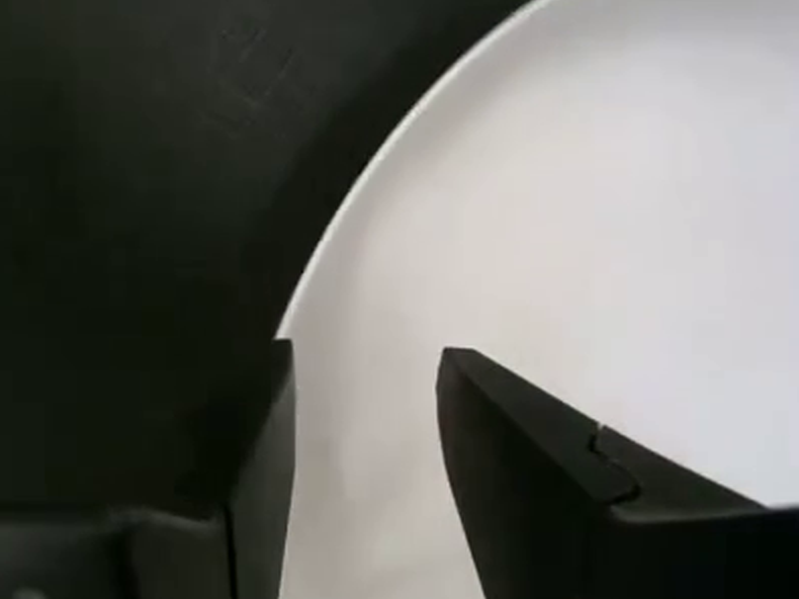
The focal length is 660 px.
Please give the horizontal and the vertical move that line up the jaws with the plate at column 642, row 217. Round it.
Move 0.09 m to the right and 0.00 m up.
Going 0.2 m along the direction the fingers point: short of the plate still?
no
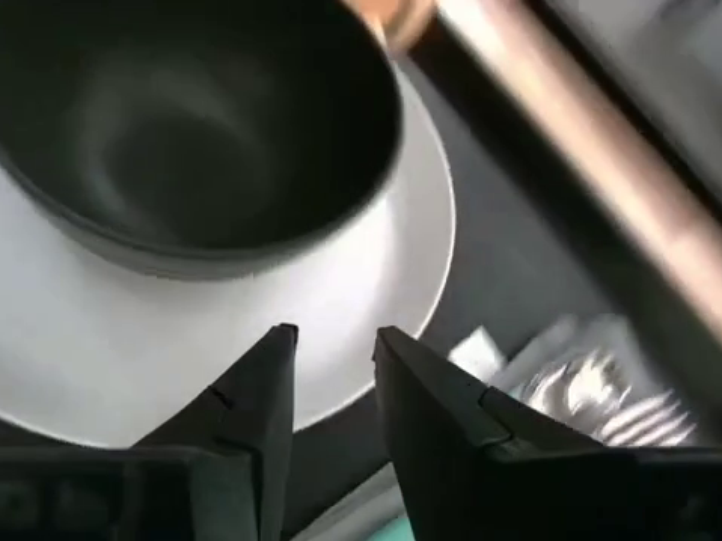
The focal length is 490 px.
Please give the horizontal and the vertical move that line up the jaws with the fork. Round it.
Move 0.16 m to the right and 0.10 m down.
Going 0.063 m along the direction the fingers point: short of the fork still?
yes
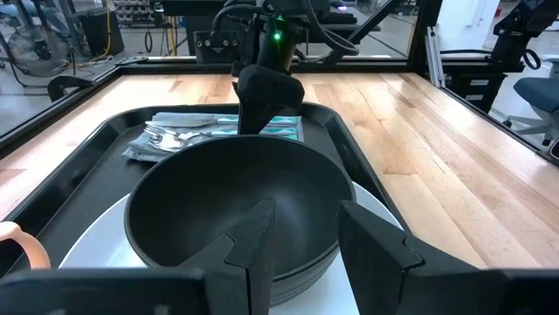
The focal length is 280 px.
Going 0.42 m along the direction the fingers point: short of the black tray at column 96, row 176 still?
no
